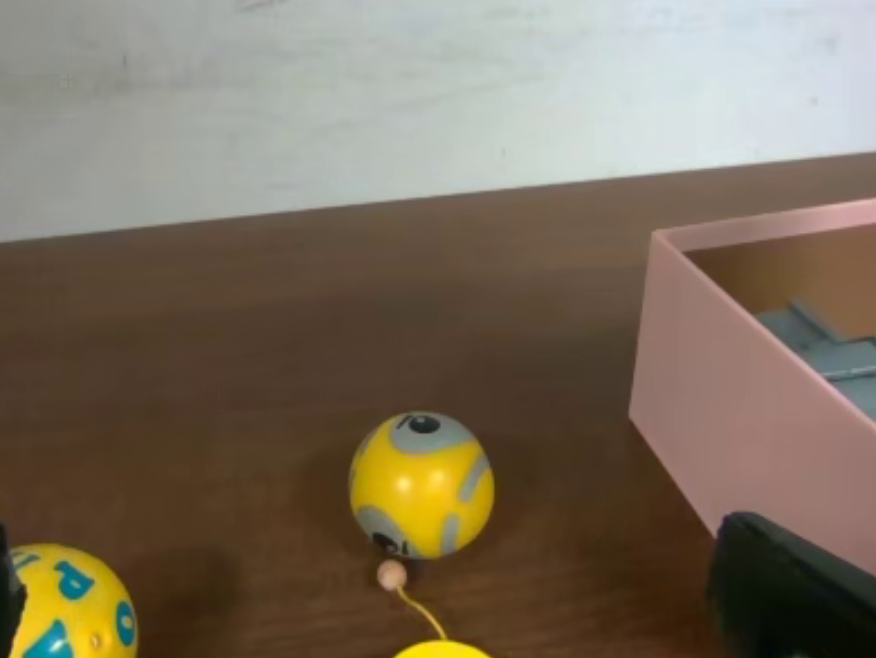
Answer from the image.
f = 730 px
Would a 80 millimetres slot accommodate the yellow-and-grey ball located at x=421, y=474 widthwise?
Yes.
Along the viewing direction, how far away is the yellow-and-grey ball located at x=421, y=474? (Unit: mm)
268 millimetres.
